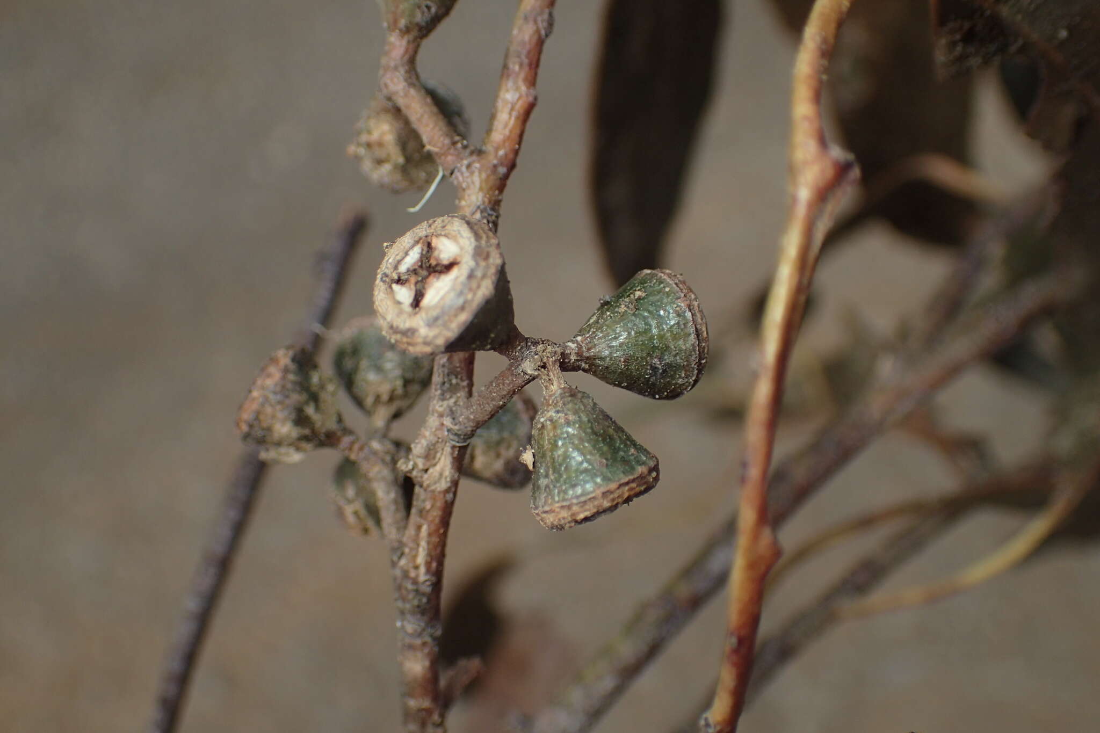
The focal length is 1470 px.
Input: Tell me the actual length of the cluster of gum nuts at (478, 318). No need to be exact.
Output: 29 mm
